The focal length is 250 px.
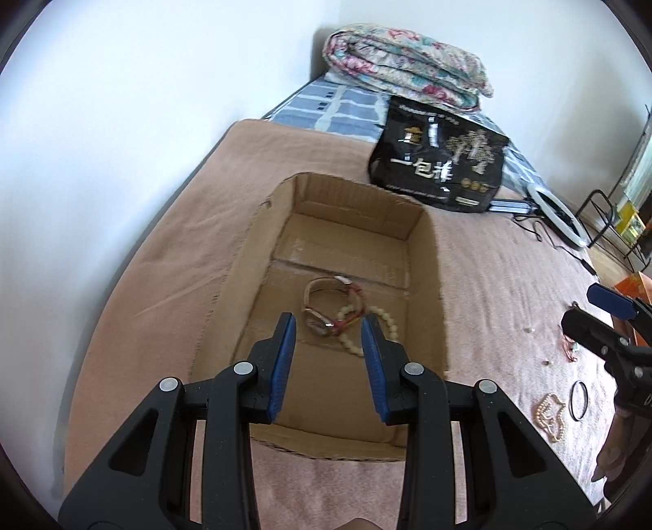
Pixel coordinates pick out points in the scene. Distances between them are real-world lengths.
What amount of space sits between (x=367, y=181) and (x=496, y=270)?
9.72 inches

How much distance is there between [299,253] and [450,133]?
293 millimetres

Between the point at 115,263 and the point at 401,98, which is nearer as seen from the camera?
the point at 115,263

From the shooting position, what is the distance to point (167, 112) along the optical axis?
25.0 centimetres

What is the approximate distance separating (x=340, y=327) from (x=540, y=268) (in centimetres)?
40.1

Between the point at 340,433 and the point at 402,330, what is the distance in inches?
4.61

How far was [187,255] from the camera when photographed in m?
0.256

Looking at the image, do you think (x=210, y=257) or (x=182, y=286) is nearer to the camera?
(x=182, y=286)

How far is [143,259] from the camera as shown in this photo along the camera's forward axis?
24.0 centimetres

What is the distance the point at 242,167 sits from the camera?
37.0cm

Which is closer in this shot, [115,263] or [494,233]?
[115,263]

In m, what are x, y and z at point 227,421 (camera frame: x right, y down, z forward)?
(-0.026, 0.044, 0.053)

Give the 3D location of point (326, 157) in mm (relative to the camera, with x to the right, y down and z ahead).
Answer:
(-1, -174, 418)

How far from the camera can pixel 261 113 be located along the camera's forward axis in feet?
1.815

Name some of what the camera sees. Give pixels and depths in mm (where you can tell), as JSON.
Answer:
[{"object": "box", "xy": [424, 228], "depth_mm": 269}, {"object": "bead bracelet", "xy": [391, 327]}, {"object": "watch", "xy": [326, 303], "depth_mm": 243}]

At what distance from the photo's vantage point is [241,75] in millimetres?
389

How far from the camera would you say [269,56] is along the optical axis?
467 millimetres

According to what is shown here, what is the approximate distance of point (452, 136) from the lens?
32.2cm
